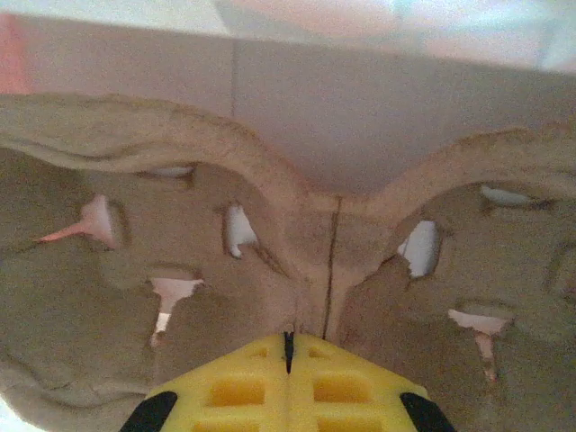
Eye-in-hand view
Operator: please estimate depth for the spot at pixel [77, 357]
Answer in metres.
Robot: around 0.119 m
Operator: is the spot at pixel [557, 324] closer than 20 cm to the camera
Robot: yes
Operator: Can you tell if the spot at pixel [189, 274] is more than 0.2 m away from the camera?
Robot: no
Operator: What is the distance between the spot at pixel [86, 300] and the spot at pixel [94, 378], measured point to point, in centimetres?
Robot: around 2.7 cm
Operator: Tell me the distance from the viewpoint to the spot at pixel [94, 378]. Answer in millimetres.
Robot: around 118 mm
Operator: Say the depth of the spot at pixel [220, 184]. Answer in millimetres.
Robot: around 110 mm
